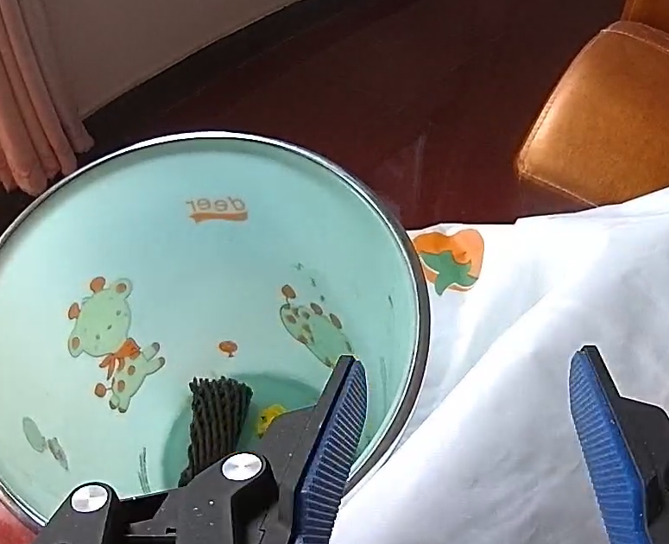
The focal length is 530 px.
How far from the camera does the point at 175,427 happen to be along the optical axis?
0.405m

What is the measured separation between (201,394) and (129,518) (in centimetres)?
34.3

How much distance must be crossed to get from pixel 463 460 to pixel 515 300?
0.476ft

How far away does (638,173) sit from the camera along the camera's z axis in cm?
64.3

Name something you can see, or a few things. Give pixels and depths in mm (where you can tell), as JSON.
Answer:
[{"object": "dark foam net", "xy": [217, 416]}, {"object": "tabletop", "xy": [514, 528], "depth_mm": 139}]

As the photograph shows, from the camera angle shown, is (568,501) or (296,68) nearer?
(568,501)

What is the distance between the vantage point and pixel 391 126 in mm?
1282

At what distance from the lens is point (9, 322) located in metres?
0.243

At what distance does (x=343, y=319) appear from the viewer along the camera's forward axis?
0.337 metres

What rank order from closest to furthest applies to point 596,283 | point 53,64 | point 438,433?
point 438,433 → point 596,283 → point 53,64

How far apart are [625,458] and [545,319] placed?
12.1 centimetres

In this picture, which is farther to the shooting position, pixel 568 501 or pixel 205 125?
pixel 205 125

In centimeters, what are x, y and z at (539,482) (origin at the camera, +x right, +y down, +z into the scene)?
(6.0, 6.7, 14.8)

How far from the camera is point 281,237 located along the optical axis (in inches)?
12.74

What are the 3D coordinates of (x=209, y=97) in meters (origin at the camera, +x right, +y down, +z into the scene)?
(-0.354, -0.456, 1.363)

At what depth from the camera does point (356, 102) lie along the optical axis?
1.348 metres

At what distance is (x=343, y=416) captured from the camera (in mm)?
105

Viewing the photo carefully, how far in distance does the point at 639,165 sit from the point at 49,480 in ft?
2.459
